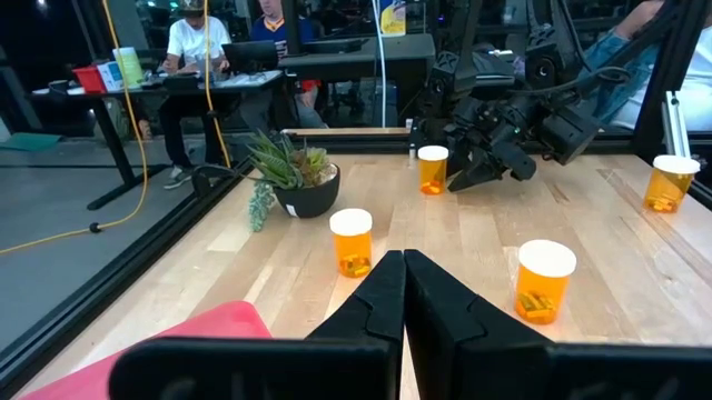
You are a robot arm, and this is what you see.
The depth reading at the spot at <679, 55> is 56.0 cm.
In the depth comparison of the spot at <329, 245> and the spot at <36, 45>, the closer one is the spot at <329, 245>.
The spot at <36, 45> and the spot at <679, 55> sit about 466.1 cm from each other.
